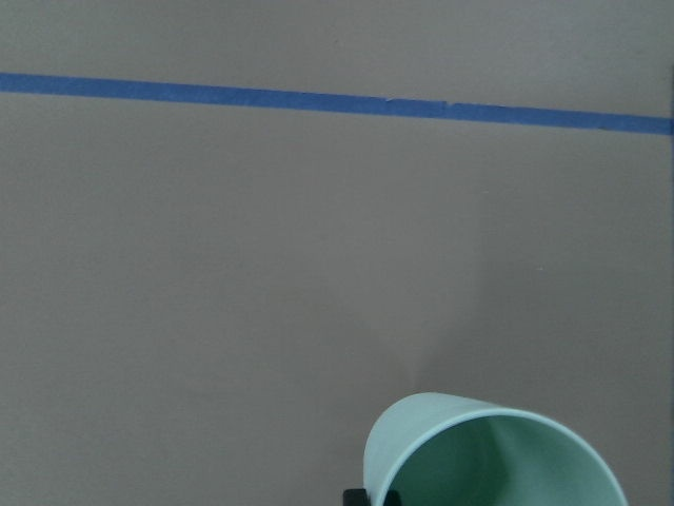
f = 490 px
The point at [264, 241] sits 25.7 cm from the camera.
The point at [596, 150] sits 27.1 cm from the camera.
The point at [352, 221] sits 26.1 cm from the camera.
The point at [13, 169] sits 25.0 cm from the camera.
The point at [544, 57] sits 27.4 cm from the camera.
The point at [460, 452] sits 23.4 cm from the camera.
